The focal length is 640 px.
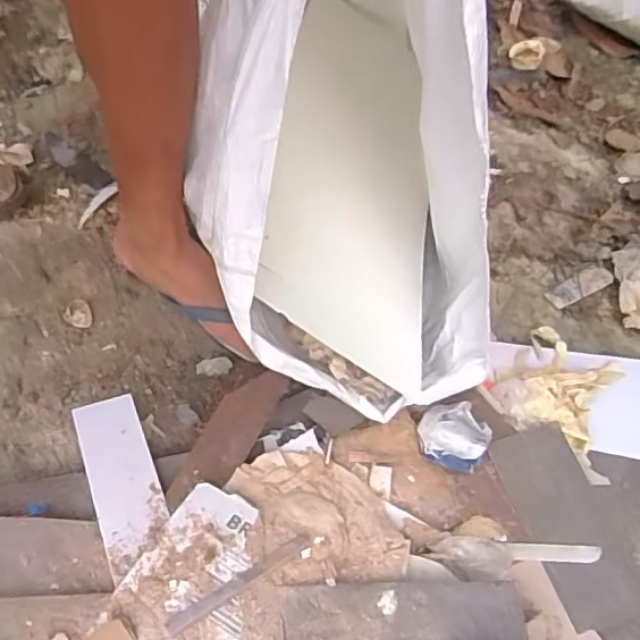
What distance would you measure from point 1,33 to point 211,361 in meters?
0.756

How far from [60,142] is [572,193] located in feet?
2.417

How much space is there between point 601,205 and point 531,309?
240 mm

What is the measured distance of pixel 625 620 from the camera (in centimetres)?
57.8

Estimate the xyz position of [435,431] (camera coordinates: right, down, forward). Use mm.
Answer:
(114, 113, 637)

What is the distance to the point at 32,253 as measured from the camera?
2.646ft

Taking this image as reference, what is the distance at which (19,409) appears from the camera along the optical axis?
2.188ft

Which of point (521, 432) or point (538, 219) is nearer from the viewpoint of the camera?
point (521, 432)

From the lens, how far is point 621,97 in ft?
3.888

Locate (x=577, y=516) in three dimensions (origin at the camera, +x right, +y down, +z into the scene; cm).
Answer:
(25.4, 19.7, 63.1)

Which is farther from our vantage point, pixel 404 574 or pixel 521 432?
pixel 521 432

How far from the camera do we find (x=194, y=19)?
0.565m

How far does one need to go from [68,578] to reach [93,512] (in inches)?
2.56

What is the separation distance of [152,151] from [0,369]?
0.959 feet

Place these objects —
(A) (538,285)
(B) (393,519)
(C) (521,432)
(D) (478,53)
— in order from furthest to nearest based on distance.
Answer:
1. (A) (538,285)
2. (C) (521,432)
3. (B) (393,519)
4. (D) (478,53)

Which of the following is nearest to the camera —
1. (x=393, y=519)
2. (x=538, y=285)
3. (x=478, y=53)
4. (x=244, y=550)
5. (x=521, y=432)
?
(x=478, y=53)

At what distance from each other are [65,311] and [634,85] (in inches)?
39.95

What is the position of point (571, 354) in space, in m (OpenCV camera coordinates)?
(0.291, 0.044, 0.769)

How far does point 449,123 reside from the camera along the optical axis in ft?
1.823

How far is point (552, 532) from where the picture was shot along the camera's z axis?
619 mm

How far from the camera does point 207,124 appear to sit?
63.4 cm

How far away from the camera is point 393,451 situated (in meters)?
0.640
